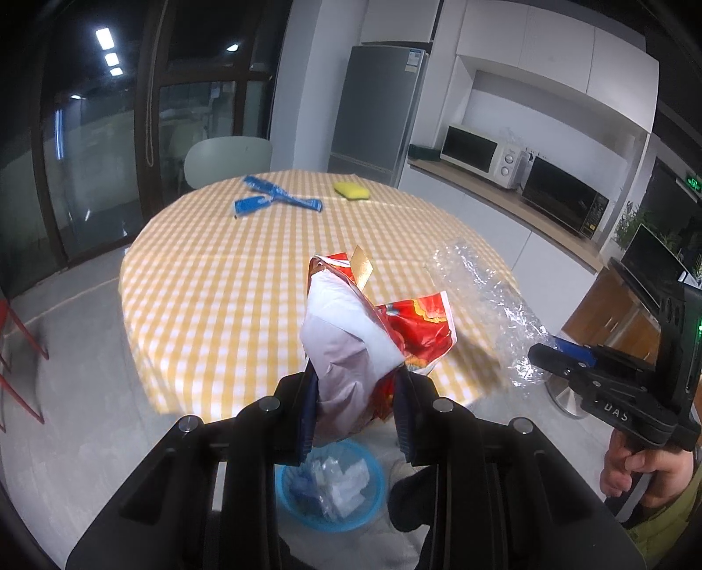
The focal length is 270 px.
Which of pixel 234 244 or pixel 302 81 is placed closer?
pixel 234 244

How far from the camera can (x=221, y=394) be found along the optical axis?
201 millimetres

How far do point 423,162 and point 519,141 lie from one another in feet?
2.123

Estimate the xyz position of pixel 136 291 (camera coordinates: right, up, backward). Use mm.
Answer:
(-281, -5, -262)

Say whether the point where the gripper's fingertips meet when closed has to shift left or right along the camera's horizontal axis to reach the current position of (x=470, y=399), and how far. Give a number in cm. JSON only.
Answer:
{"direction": "right", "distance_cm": 11.9}

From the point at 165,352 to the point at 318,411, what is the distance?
21.0cm

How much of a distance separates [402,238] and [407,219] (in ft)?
0.334

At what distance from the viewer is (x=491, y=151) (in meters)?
1.094

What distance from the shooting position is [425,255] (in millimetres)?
454

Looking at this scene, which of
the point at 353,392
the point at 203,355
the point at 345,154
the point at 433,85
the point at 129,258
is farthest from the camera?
the point at 345,154

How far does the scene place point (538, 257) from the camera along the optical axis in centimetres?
101.8

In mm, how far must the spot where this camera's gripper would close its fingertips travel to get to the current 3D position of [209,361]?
170

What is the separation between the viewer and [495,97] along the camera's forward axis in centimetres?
116.9

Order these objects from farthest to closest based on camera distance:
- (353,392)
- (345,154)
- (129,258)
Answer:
(345,154) > (129,258) > (353,392)

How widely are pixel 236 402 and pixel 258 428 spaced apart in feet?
0.536

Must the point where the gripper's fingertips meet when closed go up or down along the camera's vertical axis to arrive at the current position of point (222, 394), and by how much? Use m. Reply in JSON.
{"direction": "down", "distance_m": 0.058}

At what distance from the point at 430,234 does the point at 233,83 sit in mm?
1800

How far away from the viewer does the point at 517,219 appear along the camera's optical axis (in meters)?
1.035

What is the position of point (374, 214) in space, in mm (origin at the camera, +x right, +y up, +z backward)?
(41, 159, -563)

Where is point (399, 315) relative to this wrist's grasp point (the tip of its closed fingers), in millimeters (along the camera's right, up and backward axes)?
(23, 21, -6)

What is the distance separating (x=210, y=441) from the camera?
63 millimetres

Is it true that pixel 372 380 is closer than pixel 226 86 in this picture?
Yes

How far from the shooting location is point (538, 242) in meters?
0.992

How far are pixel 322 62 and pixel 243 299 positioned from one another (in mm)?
1547

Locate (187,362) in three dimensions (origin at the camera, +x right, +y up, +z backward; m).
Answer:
(-0.161, -0.071, -0.214)

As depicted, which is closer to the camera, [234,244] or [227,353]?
[227,353]

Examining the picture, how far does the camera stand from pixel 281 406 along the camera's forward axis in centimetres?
7.6
